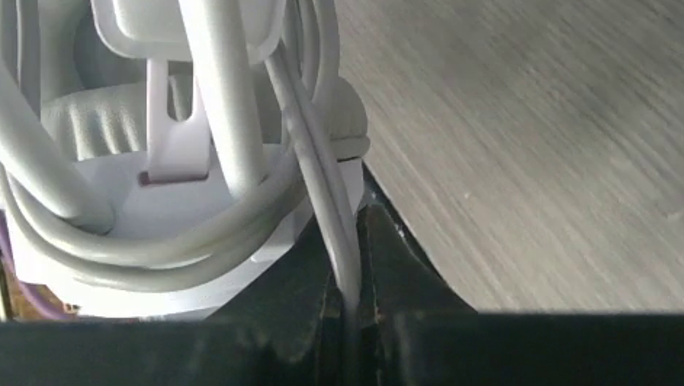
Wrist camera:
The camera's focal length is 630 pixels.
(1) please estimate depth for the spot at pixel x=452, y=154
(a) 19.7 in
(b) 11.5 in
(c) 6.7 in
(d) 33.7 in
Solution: (b) 11.5 in
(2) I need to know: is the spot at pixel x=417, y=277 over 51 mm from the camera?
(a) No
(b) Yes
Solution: (b) Yes
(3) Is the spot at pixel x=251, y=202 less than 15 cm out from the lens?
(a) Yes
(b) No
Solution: (a) Yes
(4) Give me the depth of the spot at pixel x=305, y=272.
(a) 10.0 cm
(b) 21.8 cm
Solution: (a) 10.0 cm
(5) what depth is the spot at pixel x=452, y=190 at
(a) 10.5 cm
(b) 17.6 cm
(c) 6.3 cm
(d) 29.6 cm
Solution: (d) 29.6 cm
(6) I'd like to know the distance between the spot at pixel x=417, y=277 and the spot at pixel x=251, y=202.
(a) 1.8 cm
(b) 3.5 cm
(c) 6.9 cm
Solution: (b) 3.5 cm
